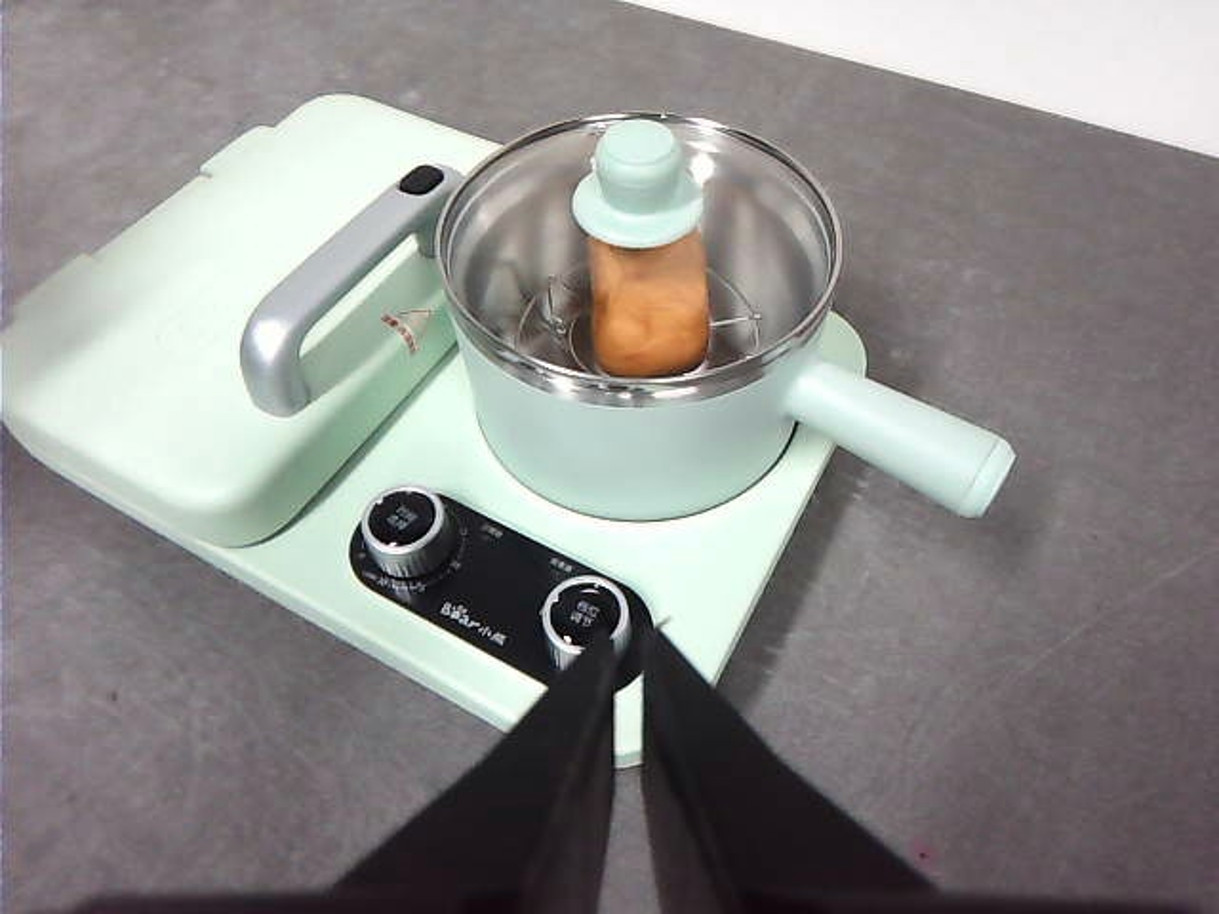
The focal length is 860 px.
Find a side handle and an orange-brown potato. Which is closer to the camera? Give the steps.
Side handle: pixel (408, 208), depth ~ 37.8 cm
Orange-brown potato: pixel (650, 294), depth ~ 33.2 cm
Depths: 33.2 < 37.8
Closer to the camera: orange-brown potato
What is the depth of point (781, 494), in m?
0.375
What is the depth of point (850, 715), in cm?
37.5
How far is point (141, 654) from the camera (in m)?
0.393
